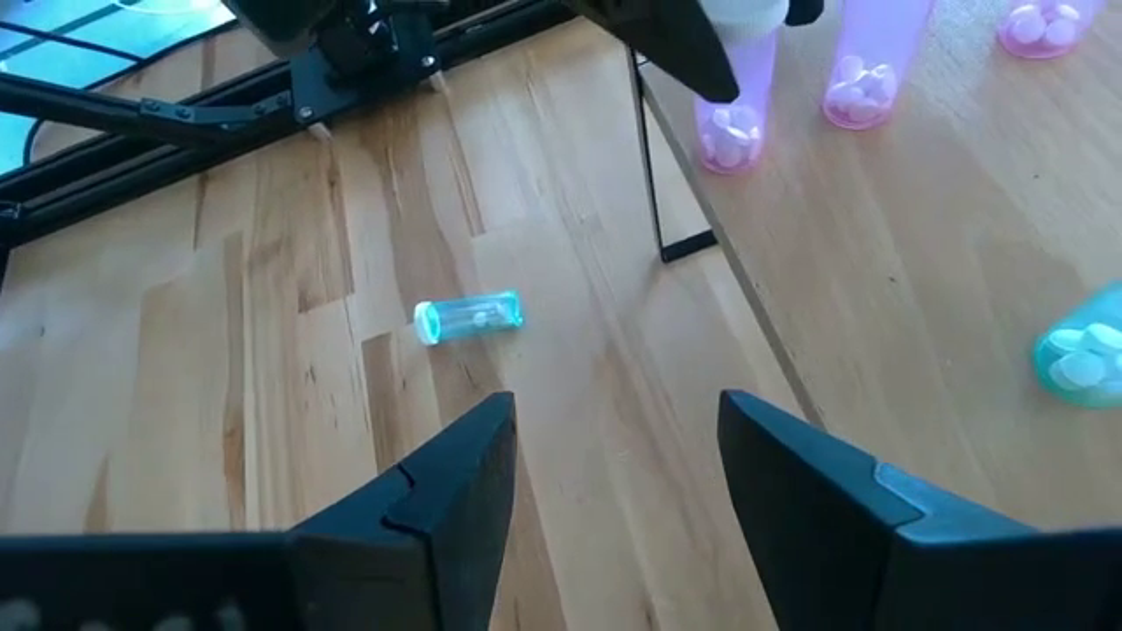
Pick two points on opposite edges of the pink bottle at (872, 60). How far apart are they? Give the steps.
Actual size ≈ 2.3 cm
Edge pixels: (836, 52), (907, 68)
Size in pixels = √((907 − 836)² + (68 − 52)²) = 73 px
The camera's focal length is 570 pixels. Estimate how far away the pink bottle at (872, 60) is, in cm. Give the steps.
Depth = focal length × actual size / size in pixels = 570 × 2.3 / 73 = 18.0 cm
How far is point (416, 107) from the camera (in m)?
0.454
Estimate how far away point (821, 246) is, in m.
0.174
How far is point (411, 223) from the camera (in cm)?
40.4
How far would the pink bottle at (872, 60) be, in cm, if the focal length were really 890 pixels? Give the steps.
Depth = focal length × actual size / size in pixels = 890 × 2.3 / 73 = 28.0 cm
